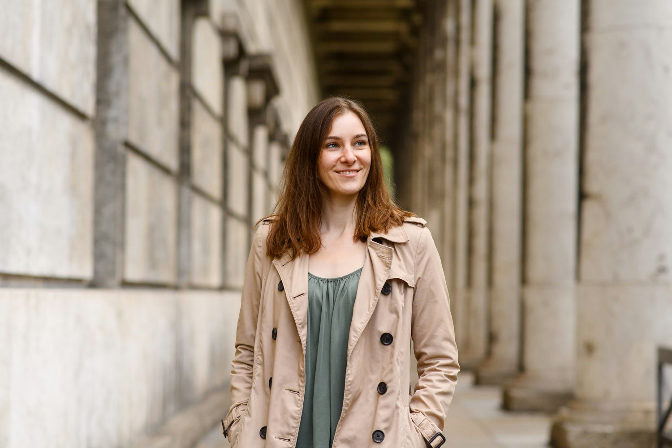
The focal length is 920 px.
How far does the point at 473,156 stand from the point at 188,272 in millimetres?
10261

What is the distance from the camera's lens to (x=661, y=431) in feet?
22.2

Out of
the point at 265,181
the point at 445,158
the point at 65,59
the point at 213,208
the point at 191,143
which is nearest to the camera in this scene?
the point at 65,59

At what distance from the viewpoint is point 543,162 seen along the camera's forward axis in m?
11.2

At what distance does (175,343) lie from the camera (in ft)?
27.0

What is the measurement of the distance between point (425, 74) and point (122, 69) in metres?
29.2

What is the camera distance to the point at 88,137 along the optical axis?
5.71m

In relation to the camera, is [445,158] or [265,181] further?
[445,158]

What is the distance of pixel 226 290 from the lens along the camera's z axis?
1207 cm

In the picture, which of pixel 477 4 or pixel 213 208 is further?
pixel 477 4

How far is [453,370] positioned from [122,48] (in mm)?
3996

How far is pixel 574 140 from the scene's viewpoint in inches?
442

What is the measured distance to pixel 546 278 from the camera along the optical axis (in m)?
11.2

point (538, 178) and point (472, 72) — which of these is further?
point (472, 72)

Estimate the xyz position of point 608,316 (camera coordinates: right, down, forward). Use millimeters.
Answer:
(2190, 747, 7355)

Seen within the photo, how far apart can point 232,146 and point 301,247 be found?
946cm

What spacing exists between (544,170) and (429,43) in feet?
72.8

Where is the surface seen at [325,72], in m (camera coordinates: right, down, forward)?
(-0.57, -7.81, 47.31)

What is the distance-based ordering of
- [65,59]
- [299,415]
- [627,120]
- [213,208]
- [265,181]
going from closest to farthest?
1. [299,415]
2. [65,59]
3. [627,120]
4. [213,208]
5. [265,181]

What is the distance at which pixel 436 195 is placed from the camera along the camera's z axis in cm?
2888

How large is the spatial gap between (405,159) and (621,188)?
43237mm

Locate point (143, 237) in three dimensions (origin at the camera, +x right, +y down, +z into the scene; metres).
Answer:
(-1.48, 0.10, 7.03)

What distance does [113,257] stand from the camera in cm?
600
